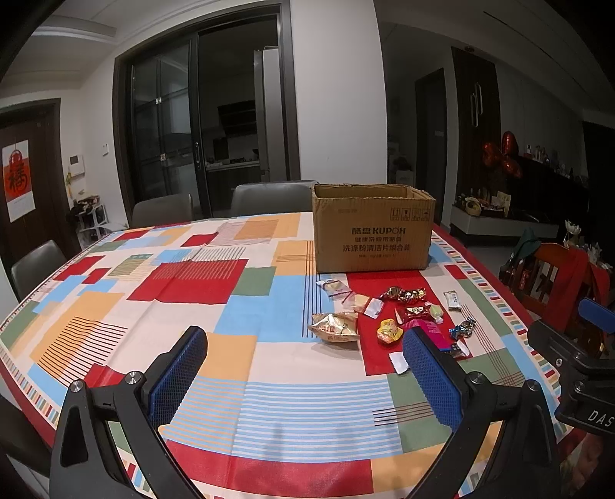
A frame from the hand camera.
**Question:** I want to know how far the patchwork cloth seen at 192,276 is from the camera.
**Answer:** 487 mm

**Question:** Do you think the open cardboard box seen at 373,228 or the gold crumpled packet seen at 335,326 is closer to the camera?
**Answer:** the gold crumpled packet

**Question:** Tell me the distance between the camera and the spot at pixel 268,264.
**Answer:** 518 mm

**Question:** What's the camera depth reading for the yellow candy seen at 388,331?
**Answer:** 294 mm

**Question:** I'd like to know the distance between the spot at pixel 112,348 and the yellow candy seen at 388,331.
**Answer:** 442 mm

